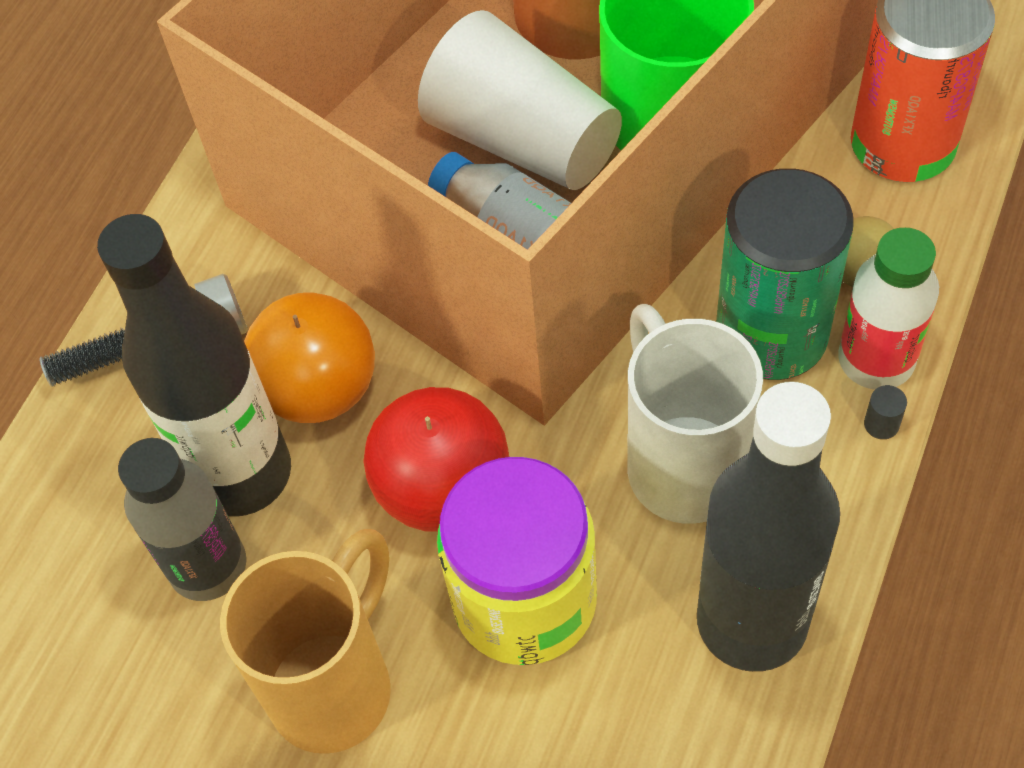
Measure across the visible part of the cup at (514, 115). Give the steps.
Real span ~ 6.7 cm
Edges: (495, 154), (545, 54)
Span in the image = sqrt((545 - 495)**2 + (154 - 54)**2) = 112 px
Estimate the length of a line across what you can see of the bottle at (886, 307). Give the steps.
Real span ~ 4.3 cm
Edges: (850, 298), (930, 318)
Span in the image = sqrt((930 - 850)**2 + (318 - 298)**2) = 82 px
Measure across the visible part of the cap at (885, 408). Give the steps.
Real span ~ 3.1 cm
Edges: (876, 437), (893, 386)
Span in the image = sqrt((893 - 876)**2 + (437 - 386)**2) = 54 px
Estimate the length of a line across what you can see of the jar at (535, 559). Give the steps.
Real span ~ 7.6 cm
Edges: (441, 564), (595, 557)
Span in the image = sqrt((595 - 441)**2 + (564 - 557)**2) = 154 px
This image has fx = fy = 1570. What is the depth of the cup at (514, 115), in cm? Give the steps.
Depth = focal length * real span / span in the image = 1570 * 6.7 / 112 = 93.9 cm
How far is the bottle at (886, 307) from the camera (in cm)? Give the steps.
Depth = focal length * real span / span in the image = 1570 * 4.3 / 82 = 82.3 cm
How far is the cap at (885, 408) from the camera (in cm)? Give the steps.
Depth = focal length * real span / span in the image = 1570 * 3.1 / 54 = 90.1 cm
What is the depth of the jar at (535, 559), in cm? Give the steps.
Depth = focal length * real span / span in the image = 1570 * 7.6 / 154 = 77.5 cm
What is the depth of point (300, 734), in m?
0.794
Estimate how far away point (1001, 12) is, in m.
1.037
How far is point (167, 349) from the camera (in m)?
0.750
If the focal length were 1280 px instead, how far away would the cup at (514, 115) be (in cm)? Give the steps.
Depth = focal length * real span / span in the image = 1280 * 6.7 / 112 = 76.6 cm
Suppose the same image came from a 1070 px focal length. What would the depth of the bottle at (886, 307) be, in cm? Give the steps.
Depth = focal length * real span / span in the image = 1070 * 4.3 / 82 = 56.1 cm
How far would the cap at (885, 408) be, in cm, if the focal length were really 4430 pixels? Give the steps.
Depth = focal length * real span / span in the image = 4430 * 3.1 / 54 = 254.3 cm
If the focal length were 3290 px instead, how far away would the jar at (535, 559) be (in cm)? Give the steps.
Depth = focal length * real span / span in the image = 3290 * 7.6 / 154 = 162.4 cm
